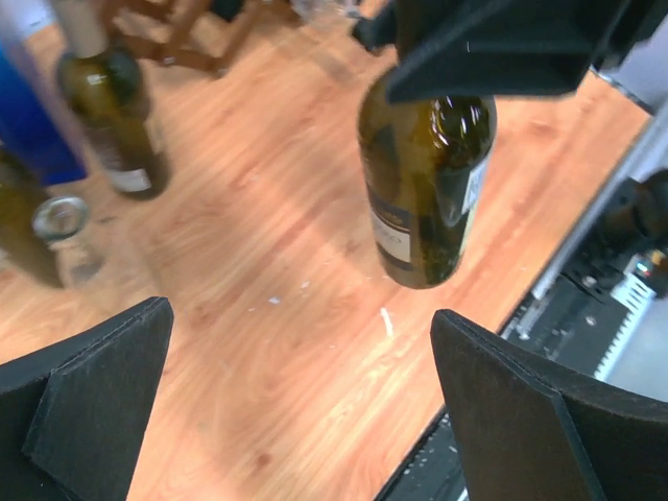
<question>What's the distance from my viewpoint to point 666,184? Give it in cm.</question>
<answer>approximately 52 cm</answer>
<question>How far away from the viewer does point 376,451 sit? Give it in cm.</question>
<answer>approximately 50 cm</answer>
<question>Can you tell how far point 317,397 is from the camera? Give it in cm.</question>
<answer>approximately 50 cm</answer>
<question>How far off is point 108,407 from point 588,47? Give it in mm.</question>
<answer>approximately 208 mm</answer>
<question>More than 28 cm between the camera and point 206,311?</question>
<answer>yes</answer>
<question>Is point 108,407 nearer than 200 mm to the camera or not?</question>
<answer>yes</answer>
